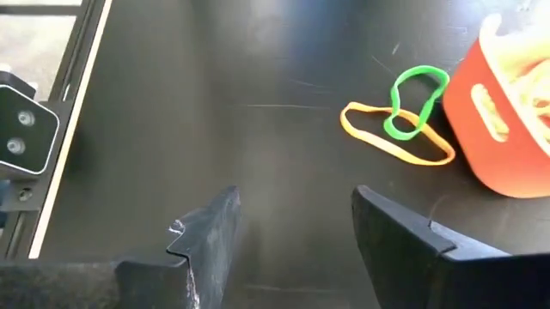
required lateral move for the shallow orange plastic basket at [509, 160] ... right
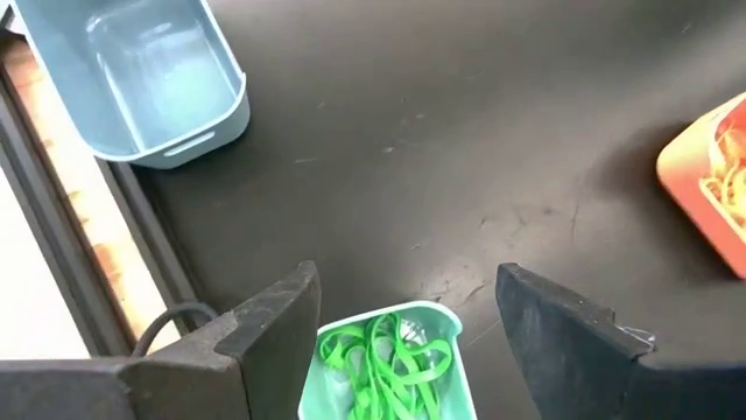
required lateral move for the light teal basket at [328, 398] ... left
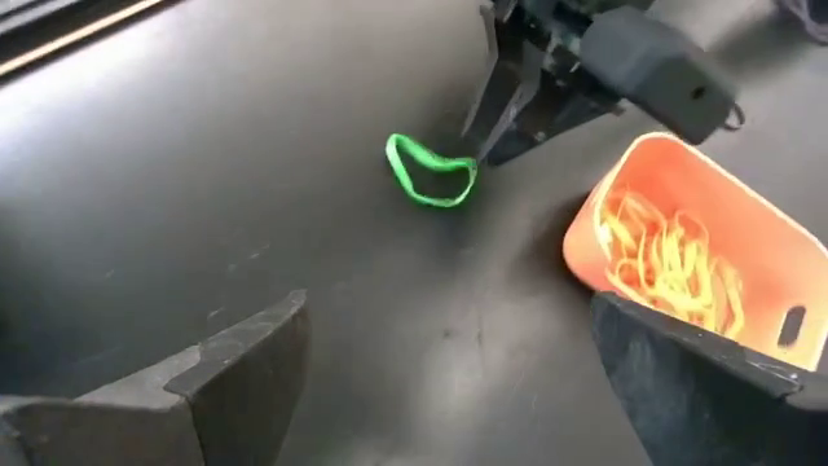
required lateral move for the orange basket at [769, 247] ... right
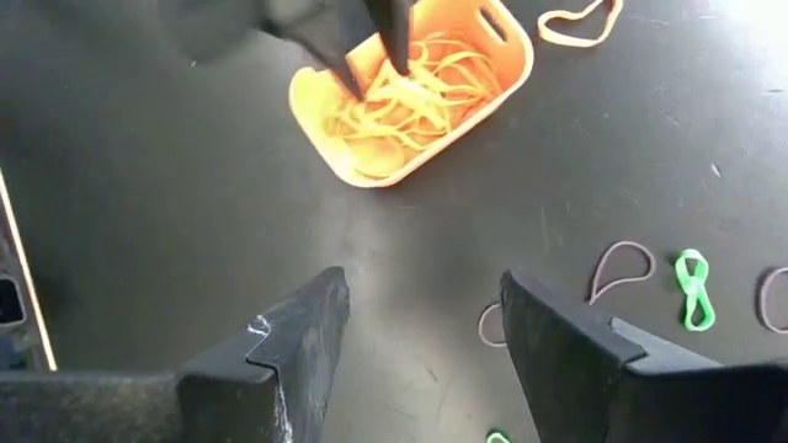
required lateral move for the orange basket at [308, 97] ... left
